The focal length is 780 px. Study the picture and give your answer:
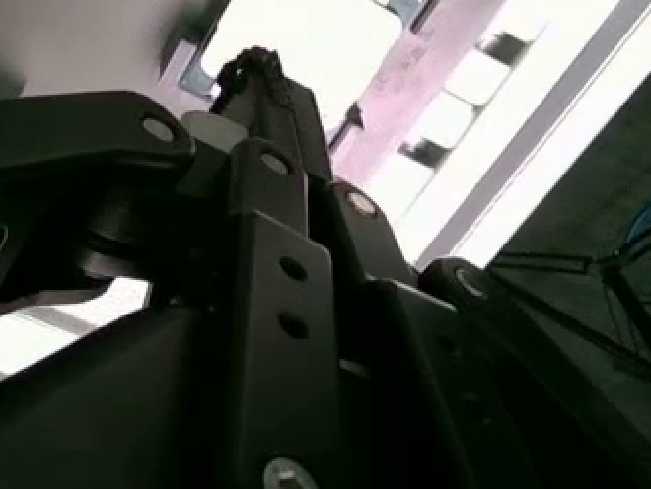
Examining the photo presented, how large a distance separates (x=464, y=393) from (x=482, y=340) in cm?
2.5

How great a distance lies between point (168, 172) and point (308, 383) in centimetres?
4.3

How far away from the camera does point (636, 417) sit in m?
1.59

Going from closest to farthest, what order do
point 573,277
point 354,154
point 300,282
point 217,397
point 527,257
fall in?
point 217,397, point 300,282, point 354,154, point 527,257, point 573,277

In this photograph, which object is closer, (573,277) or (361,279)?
(361,279)

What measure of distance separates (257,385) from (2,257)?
0.141 ft

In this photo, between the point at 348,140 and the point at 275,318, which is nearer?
the point at 275,318

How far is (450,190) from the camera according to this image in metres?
0.26

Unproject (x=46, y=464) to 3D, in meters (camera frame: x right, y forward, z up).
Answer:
(-0.023, 0.065, -0.019)

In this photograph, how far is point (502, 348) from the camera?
115 millimetres

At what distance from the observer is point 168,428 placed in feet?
0.25

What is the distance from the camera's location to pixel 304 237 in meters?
0.11

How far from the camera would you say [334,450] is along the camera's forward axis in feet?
0.25

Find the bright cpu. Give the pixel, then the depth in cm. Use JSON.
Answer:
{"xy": [322, 28], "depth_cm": 20.1}

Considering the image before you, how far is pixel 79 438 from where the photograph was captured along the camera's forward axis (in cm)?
6.9

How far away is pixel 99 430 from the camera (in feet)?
0.23

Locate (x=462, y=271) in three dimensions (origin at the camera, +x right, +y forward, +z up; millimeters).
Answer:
(21, 130, -4)

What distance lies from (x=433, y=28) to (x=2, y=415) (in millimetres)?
168
